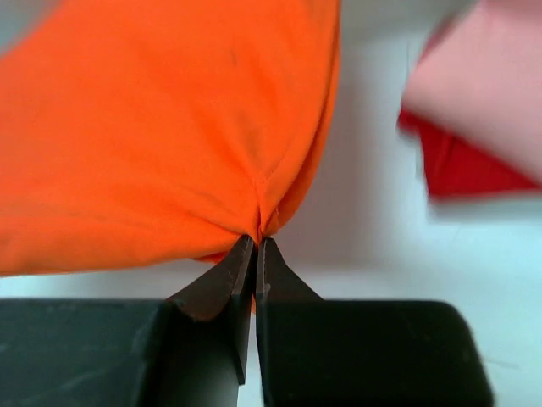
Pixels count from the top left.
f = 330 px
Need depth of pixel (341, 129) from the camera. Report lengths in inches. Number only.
19.3
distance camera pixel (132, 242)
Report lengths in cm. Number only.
17.3
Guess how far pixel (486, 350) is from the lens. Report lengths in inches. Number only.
14.2
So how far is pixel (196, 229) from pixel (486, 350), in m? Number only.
0.369
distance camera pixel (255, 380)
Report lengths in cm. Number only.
45.8
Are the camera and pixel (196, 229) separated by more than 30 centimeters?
no
